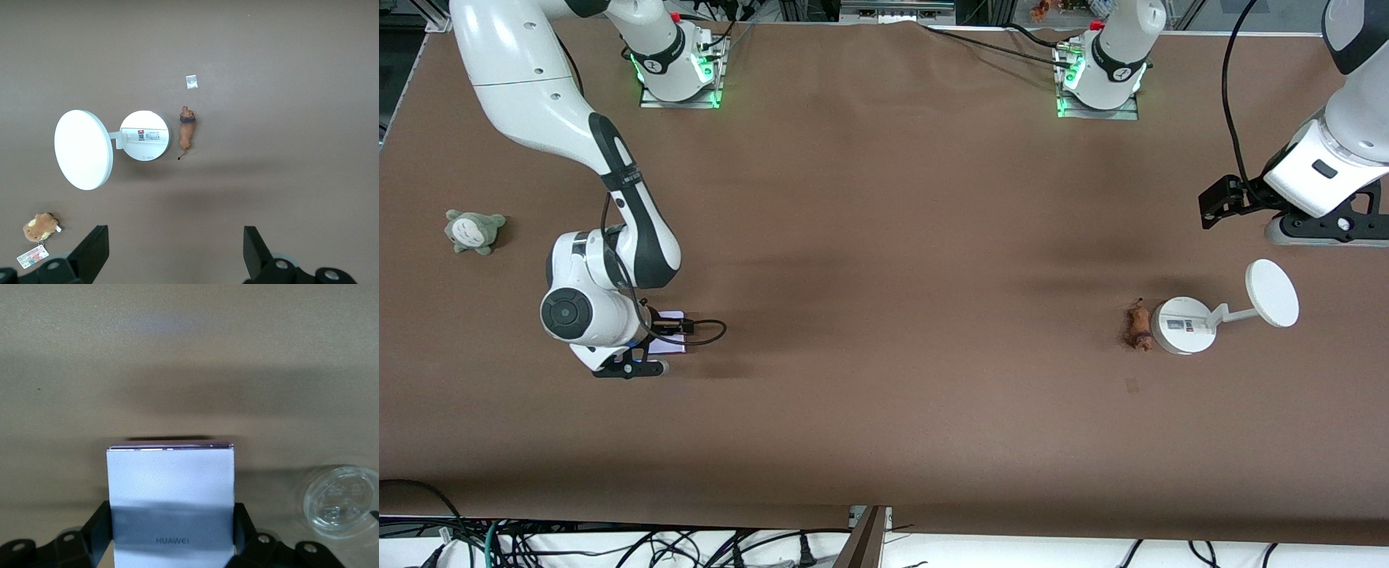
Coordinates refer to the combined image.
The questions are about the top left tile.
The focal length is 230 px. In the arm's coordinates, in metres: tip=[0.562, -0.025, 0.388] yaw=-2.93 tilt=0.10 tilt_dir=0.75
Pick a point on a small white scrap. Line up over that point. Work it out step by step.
Small white scrap: pixel (192, 82)
Spot straight below the gripper: (201, 147)
Gap right in the image ≈ -0.021 m
Gap up in the image ≈ 0.153 m
Image right, in the arm's axes = (cos(yaw), sin(yaw)) = (cos(-2.93), sin(-2.93)) = (-0.978, -0.210)
Image up, in the arm's axes = (-sin(yaw), cos(yaw)) = (0.210, -0.978)
Move = gap right * image right + gap up * image up = -0.021 * (-0.978, -0.210) + 0.153 * (0.210, -0.978) = (0.053, -0.145) m
New position = tip + move = (0.562, -0.025) + (0.053, -0.145) = (0.615, -0.170) m
Length of the move = sqrt(0.053^2 + (-0.145)^2) = 0.154 m
Lined up before the move (within 0.02 m)? 0.154 >= 0.02, so no
